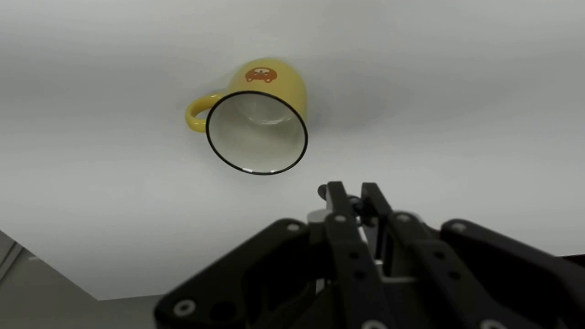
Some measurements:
From the camera's viewpoint, the closer of the point at <382, 151> and the point at <385, 90> is the point at <385, 90>.
From the camera's viewpoint, the closer of the point at <101, 149> and the point at <300, 132> is the point at <300, 132>.
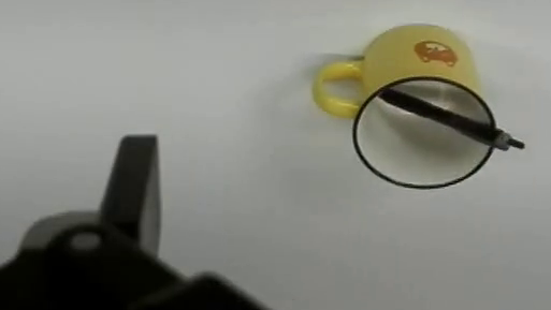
From the camera's viewpoint, the closer of the point at <389, 196> and the point at <389, 63> is the point at <389, 63>.
From the camera's viewpoint, the closer of the point at <439, 164> and the point at <481, 190> is the point at <439, 164>.
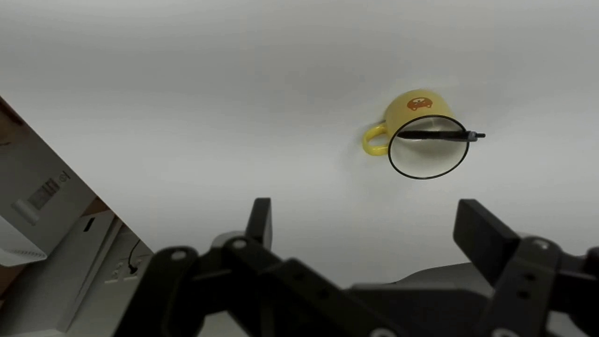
From the camera's viewpoint, the closer of the point at <186, 99> and the point at <471, 311> is the point at <471, 311>.
From the camera's viewpoint, the closer of the point at <62, 210> and the point at <448, 22> is the point at <448, 22>.
